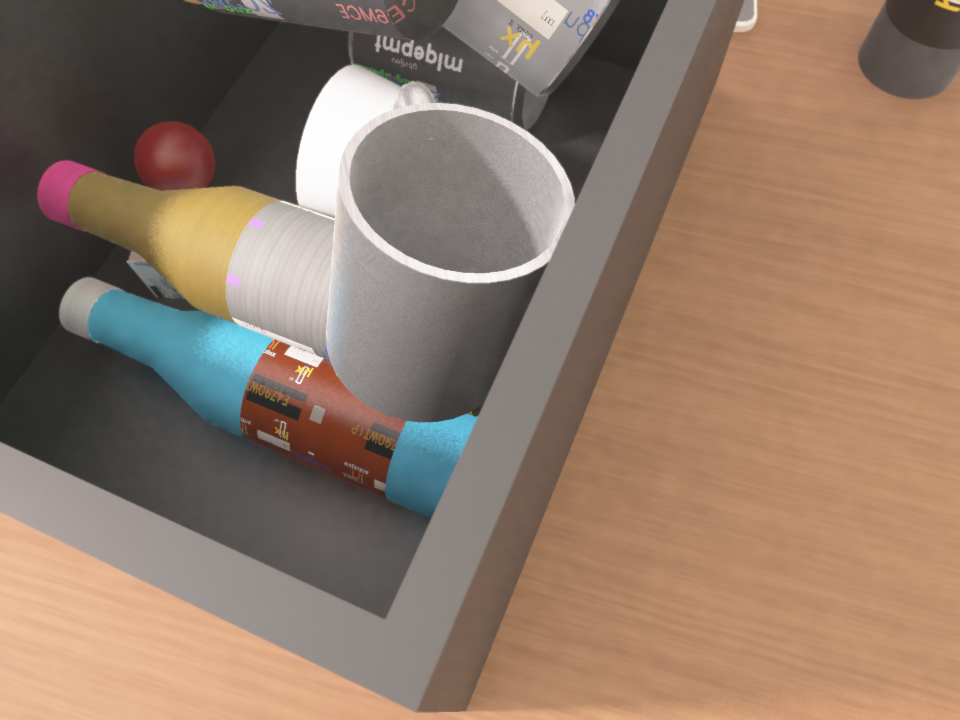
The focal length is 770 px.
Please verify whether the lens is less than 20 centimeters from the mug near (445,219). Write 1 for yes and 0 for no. 0
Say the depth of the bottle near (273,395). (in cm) 34.4 centimeters
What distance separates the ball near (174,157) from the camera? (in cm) 39.0 centimeters
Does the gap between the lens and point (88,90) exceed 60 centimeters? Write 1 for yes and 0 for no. 0
